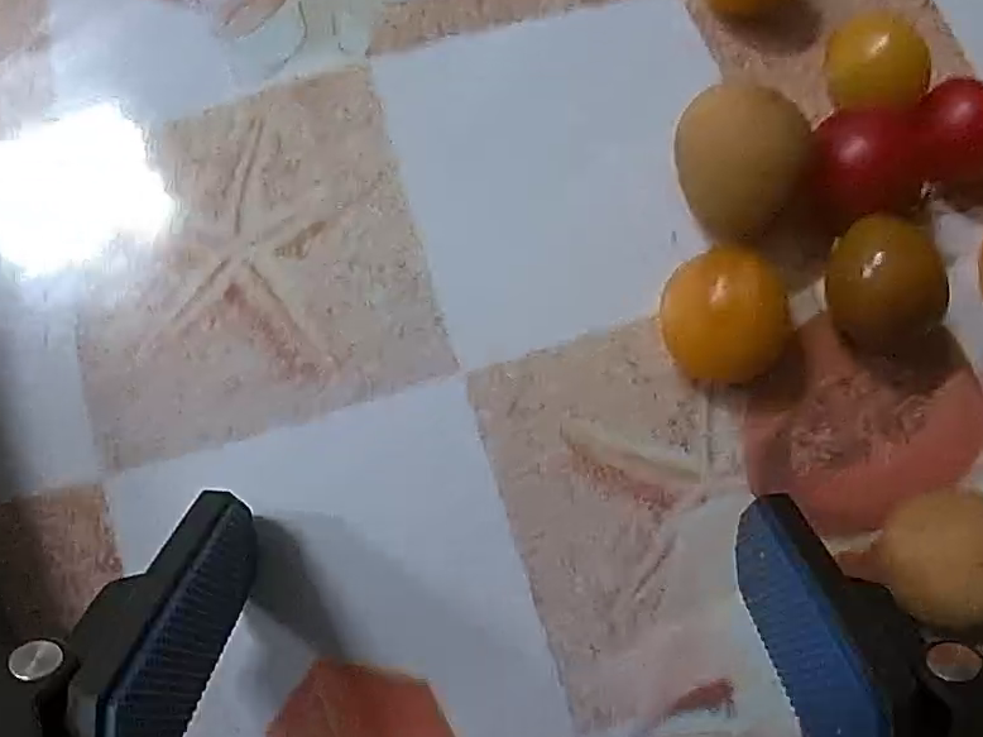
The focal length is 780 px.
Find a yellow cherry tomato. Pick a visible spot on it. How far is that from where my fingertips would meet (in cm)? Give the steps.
Where the fingertips would meet: at (492, 500), depth ≈ 13.1 cm
Yellow cherry tomato: at (728, 325), depth ≈ 11.6 cm
Forward = object depth − fingertip depth = 11.6 − 13.1 = -1.5 cm
Right of the fingertips ≈ 3.6 cm
Down from the fingertips ≈ -3.0 cm
Total distance = √(forward² + right² + down²) = √((-1.5)² + 3.6² + (-3.0)²) = 4.9 cm
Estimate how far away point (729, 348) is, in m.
0.116
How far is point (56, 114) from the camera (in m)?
0.141
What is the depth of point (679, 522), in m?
0.123
